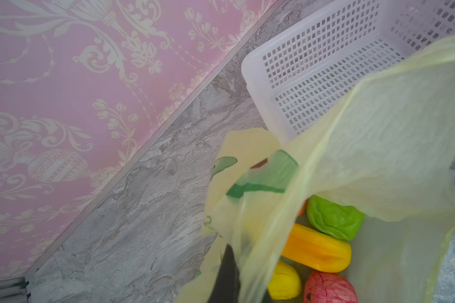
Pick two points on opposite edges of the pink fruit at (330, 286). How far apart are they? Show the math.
Real size ≈ 5.9 cm
Edge pixels: (305, 286), (352, 286)
Size in pixels = 352 - 305 = 47 px
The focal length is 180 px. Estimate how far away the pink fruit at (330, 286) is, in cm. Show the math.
Depth = focal length × real size / size in pixels = 180 × 5.9 / 47 = 22.6 cm
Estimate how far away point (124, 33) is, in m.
0.340
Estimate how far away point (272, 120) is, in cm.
28.8
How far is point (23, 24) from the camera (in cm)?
25.6
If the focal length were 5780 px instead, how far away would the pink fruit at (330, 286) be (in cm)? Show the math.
Depth = focal length × real size / size in pixels = 5780 × 5.9 / 47 = 725.6 cm
